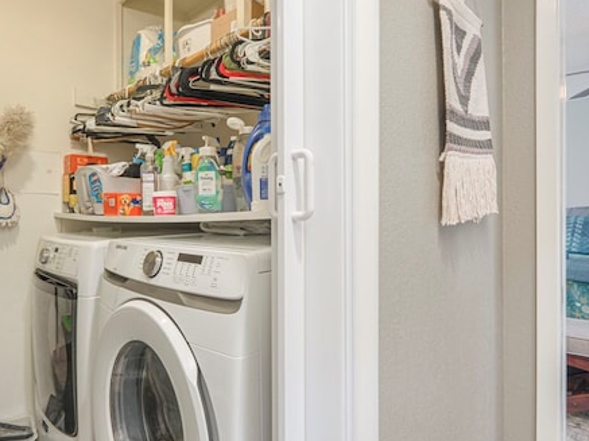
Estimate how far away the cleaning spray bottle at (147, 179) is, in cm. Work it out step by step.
Opposite edges: (147, 146), (150, 214)
Real span ≈ 26.1 cm
Span in pixels = √((150 - 147)² + (214 - 146)²) = 68 px
Focal length ≈ 390 px
Distance = focal length × real span / span in pixels = 390 × 26.1 / 68 = 149.7 cm
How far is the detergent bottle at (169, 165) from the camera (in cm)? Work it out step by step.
Opposite edges: (169, 141), (168, 190)
Real span ≈ 18.5 cm
Span in pixels = √((169 - 168)² + (190 - 141)²) = 49 px
Distance = focal length × real span / span in pixels = 390 × 18.5 / 49 = 147.2 cm
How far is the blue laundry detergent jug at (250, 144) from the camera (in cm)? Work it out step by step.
Opposite edges: (267, 103), (261, 198)
Real span ≈ 26.6 cm
Span in pixels = √((267 - 261)² + (198 - 103)²) = 95 px
Distance = focal length × real span / span in pixels = 390 × 26.6 / 95 = 109.2 cm
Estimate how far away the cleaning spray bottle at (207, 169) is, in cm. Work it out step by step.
Opposite edges: (207, 136), (210, 212)
Real span ≈ 24.1 cm
Span in pixels = √((210 - 207)² + (212 - 136)²) = 76 px
Distance = focal length × real span / span in pixels = 390 × 24.1 / 76 = 123.7 cm
